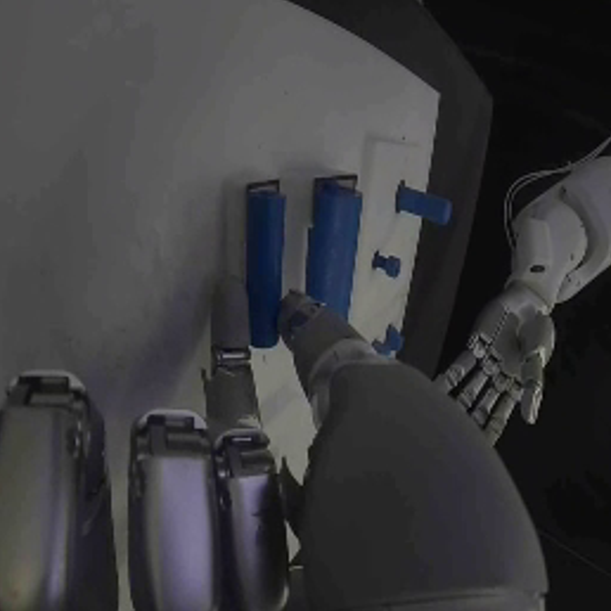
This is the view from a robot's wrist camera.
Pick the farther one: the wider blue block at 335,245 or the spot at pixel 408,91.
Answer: The spot at pixel 408,91.
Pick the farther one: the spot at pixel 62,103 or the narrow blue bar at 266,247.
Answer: The narrow blue bar at 266,247.
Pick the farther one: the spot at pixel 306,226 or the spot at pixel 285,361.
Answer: The spot at pixel 285,361.
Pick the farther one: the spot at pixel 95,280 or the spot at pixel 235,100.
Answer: The spot at pixel 235,100.
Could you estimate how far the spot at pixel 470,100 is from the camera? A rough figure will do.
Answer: 43cm.
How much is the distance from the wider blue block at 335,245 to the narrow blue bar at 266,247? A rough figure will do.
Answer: 4cm.
